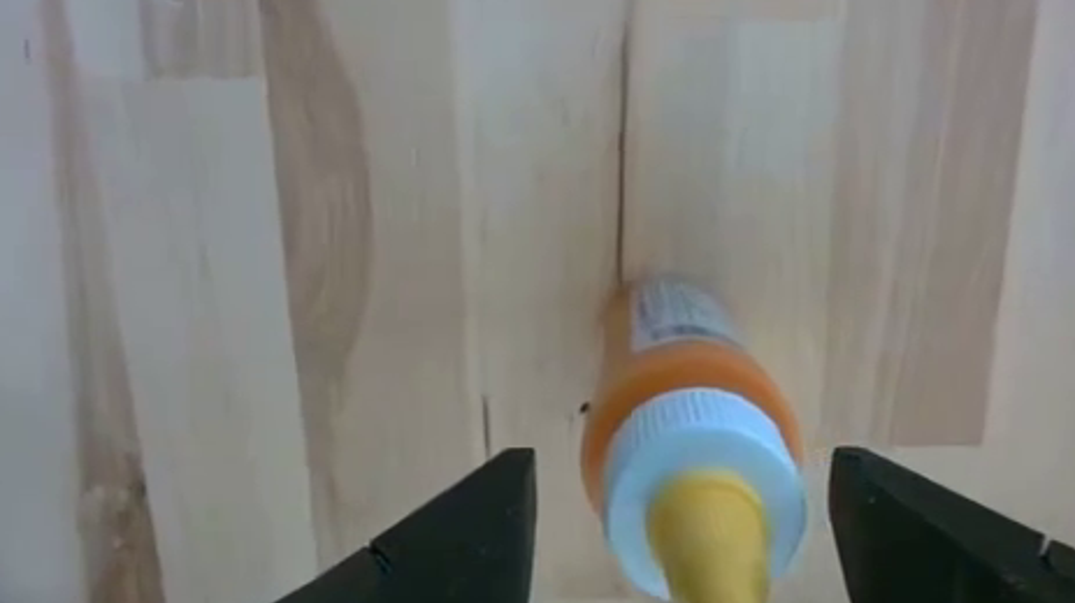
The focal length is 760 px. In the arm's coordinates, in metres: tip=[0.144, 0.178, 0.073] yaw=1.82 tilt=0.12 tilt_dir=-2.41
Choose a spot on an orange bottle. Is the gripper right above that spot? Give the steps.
Orange bottle: pixel (679, 448)
Where the gripper would land: (702, 489)
Gap right in the picture ≈ -0.004 m
Gap up in the picture ≈ 0.010 m
Picture right, in the arm's axes = (cos(yaw), sin(yaw)) = (cos(1.82), sin(1.82)) = (-0.247, 0.969)
Picture up, in the arm's axes = (-sin(yaw), cos(yaw)) = (-0.969, -0.247)
Move = gap right × picture right + gap up × picture up = -0.004 × (-0.247, 0.969) + 0.010 × (-0.969, -0.247) = (-0.009, -0.006) m
Target = tip + move = (0.144, 0.178) + (-0.009, -0.006) = (0.135, 0.172) m
Distance to move = √((-0.009)² + (-0.006)²) = 0.011 m
Lined up (within 0.02 m)? 0.011 < 0.02, so yes
